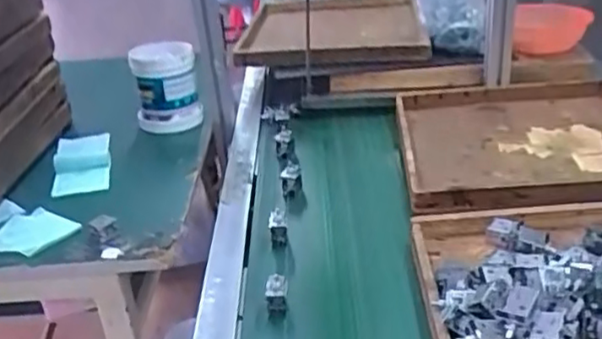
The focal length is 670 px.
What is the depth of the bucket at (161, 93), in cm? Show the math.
Edge pixels: (159, 41), (173, 133)
Physical size ≈ 17.6 cm
Apparent size = √((173 - 159)² + (133 - 41)²) = 93 px
Distance from the camera = focal length · physical size / apparent size = 670 · 17.6 / 93 = 126.8 cm
